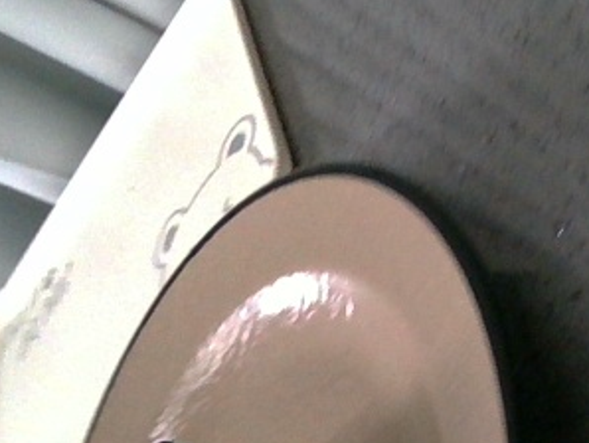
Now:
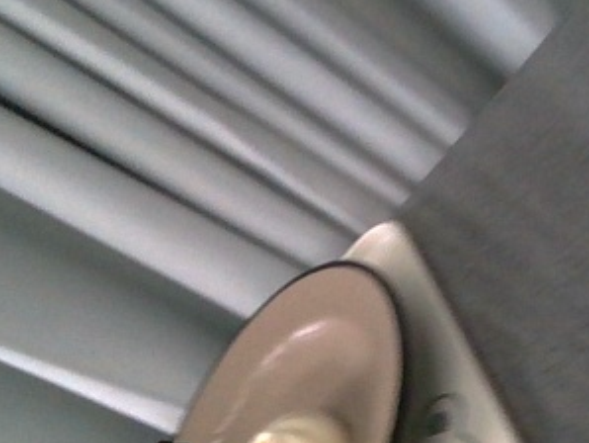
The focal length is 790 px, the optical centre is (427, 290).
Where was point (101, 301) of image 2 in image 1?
out of view
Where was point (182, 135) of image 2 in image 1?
out of view
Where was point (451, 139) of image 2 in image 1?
out of view
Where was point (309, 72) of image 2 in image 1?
out of view
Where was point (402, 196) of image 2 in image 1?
out of view
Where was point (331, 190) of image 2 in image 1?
out of view
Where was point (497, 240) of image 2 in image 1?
out of view
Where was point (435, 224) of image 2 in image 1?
out of view
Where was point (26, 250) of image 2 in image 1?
out of view
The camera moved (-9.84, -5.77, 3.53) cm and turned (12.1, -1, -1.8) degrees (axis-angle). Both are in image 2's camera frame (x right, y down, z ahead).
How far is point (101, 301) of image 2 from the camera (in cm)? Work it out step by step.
Match in image 1: out of view, so can't triangulate
Depth by eye ≈ 54.2 cm
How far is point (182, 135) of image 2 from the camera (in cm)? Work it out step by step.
Match in image 1: out of view, so can't triangulate
Depth by eye ≈ 48.0 cm
